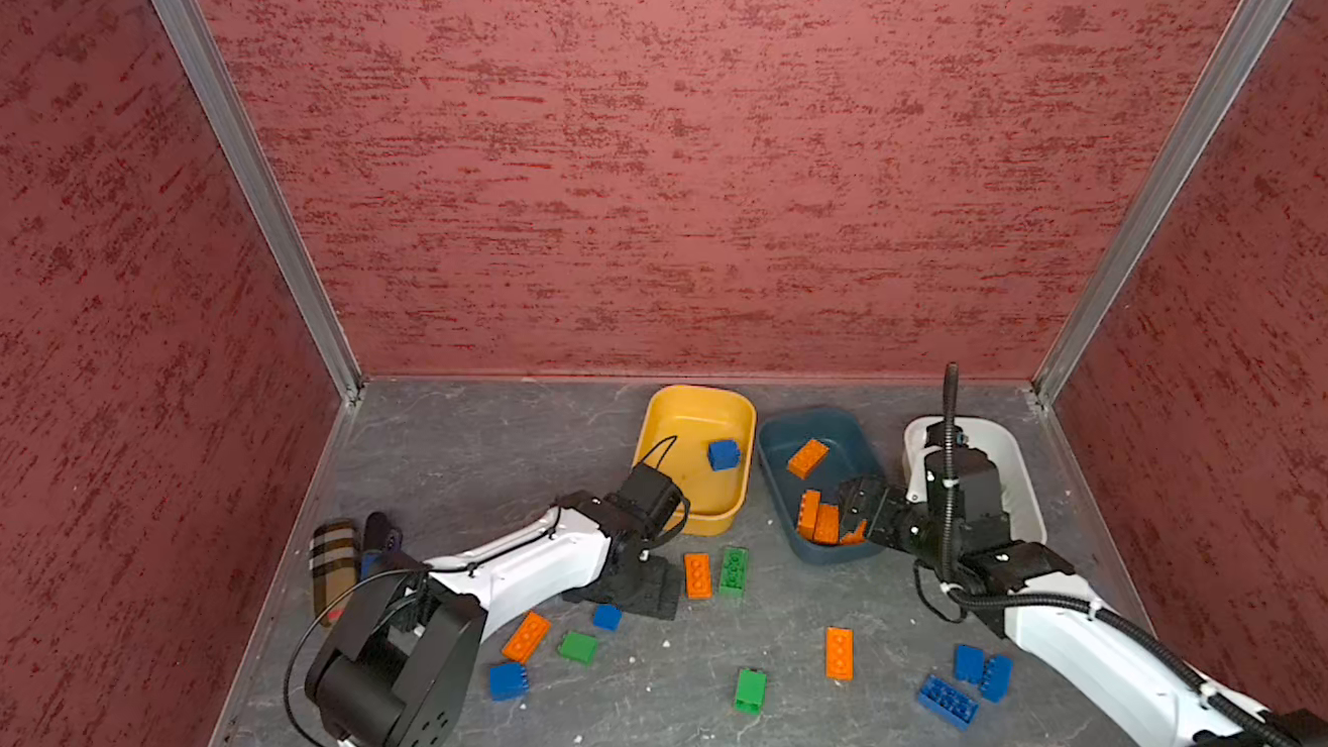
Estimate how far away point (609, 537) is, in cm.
65.9
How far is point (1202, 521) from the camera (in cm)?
92.6
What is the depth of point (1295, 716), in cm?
44.6
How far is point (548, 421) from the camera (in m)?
1.187
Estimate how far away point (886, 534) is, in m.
0.791
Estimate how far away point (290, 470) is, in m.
1.094
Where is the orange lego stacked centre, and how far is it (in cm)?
(810, 499), 104.8 cm
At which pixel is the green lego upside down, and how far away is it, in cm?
(736, 560), 100.3 cm
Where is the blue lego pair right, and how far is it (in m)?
(992, 674), 0.897 m
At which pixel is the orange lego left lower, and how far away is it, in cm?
(528, 637), 93.9 cm
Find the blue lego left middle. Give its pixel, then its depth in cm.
(508, 680), 88.9 cm
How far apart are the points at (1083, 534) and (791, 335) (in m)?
0.529
